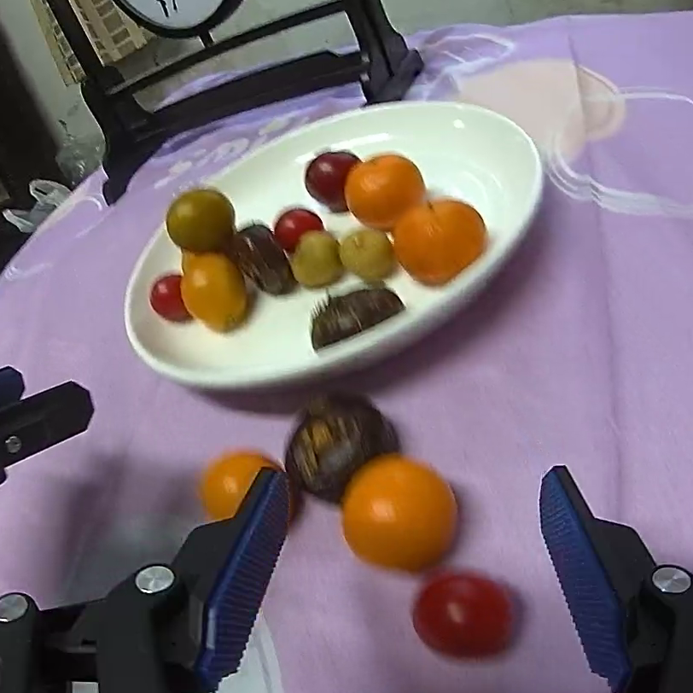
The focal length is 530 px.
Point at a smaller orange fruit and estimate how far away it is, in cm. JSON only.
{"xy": [439, 237], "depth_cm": 23.2}
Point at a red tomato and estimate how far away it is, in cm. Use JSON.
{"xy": [462, 611], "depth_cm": 13.5}
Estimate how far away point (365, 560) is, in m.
0.164
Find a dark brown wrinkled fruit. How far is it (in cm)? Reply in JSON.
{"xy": [339, 433], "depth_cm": 19.1}
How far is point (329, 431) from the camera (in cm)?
19.4
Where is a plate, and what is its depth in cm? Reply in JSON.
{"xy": [477, 156], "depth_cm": 30.6}
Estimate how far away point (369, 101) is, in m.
0.399
